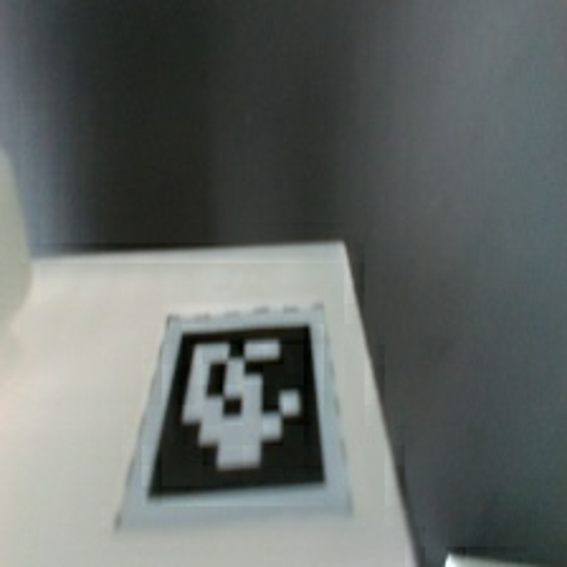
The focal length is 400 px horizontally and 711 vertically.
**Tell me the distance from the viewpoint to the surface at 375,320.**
~13.9 centimetres

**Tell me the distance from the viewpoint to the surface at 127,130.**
~11.4 centimetres

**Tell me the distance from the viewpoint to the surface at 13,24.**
~10.4 centimetres

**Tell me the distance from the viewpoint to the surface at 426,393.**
~14.9 centimetres

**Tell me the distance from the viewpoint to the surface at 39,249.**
~11.9 centimetres

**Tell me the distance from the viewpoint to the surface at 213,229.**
~12.4 centimetres

